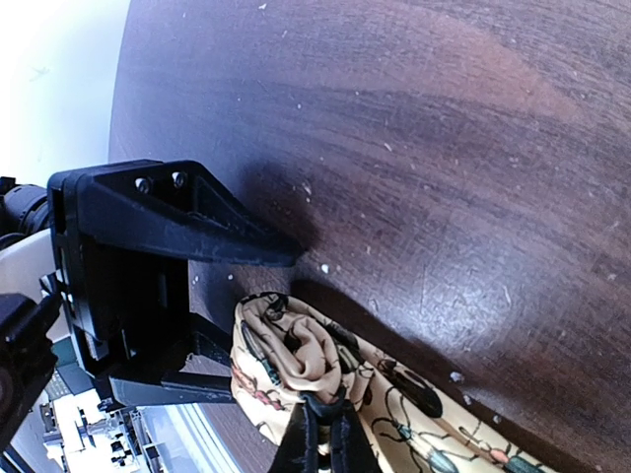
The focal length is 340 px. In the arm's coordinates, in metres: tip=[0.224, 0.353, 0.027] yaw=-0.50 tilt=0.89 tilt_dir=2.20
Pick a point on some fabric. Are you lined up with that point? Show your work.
Fabric: at (290, 352)
Spot straight below the gripper: (363, 393)
Error right in the picture ≈ -0.012 m
Error up in the picture ≈ 0.018 m
Picture right, in the arm's axes = (cos(yaw), sin(yaw)) = (cos(-0.50), sin(-0.50)) = (0.878, -0.479)
Picture up, in the arm's axes = (-sin(yaw), cos(yaw)) = (0.479, 0.878)
Move = error right * picture right + error up * picture up = -0.012 * (0.878, -0.479) + 0.018 * (0.479, 0.878) = (-0.002, 0.022) m
Target = tip + move = (0.224, 0.353) + (-0.002, 0.022) = (0.222, 0.375) m
Distance to move = sqrt((-0.002)^2 + 0.022^2) = 0.022 m
Lined up (within 0.02 m)? 0.022 >= 0.02, so no
